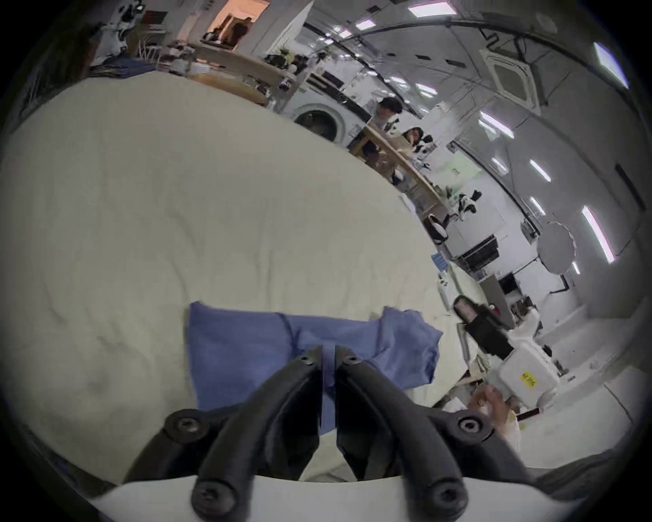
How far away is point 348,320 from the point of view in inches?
10.70

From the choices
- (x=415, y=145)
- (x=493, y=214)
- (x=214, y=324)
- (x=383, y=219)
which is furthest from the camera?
(x=493, y=214)

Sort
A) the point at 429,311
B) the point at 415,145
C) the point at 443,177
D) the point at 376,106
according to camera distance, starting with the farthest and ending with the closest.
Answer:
the point at 443,177 → the point at 415,145 → the point at 376,106 → the point at 429,311

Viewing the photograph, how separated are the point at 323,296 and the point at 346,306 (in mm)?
47

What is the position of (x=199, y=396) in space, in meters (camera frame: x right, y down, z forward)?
(-0.116, 0.123, 0.123)

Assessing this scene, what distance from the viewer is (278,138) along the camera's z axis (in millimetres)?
534

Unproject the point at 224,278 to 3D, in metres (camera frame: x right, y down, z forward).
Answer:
(-0.120, 0.020, 0.208)

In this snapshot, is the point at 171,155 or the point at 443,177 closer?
the point at 171,155

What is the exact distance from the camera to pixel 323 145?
0.79 metres

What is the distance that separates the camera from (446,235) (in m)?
3.72

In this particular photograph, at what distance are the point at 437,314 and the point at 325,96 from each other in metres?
1.42

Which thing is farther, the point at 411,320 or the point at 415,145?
the point at 415,145

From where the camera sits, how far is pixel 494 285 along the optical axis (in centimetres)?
251.0

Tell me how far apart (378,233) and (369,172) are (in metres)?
0.60

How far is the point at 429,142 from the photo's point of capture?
3.46m

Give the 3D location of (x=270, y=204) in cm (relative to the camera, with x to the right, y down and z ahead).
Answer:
(-10.1, -10.3, 32.9)

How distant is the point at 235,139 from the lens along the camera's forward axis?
0.38 metres

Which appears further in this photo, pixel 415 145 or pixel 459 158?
pixel 459 158

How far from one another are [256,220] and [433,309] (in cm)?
56.1

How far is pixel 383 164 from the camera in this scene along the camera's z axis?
7.606 feet

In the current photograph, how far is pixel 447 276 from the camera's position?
914mm

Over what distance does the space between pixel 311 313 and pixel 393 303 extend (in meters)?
0.22

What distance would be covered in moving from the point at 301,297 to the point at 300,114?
4.552 feet
